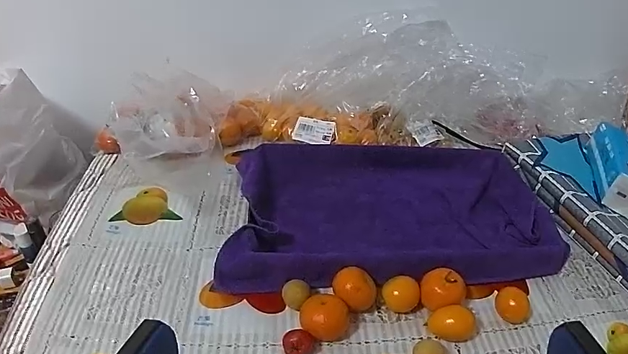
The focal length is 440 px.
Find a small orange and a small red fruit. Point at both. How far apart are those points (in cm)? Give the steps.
Small orange: pixel (441, 288), depth ≈ 38.4 cm
Small red fruit: pixel (300, 343), depth ≈ 33.7 cm
Difference in the image plane ≈ 12.4 cm
Depth difference = 38.4 - 33.7 = 4.7 cm
Straight-line distance = sqrt(difference in the image plane^2 + depth difference^2) = sqrt(12.4^2 + 4.7^2) = 13.3 cm
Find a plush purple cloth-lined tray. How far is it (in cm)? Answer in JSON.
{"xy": [380, 209], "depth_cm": 51.6}
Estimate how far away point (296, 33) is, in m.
0.641
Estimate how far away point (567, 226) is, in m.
0.510
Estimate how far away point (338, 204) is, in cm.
51.7
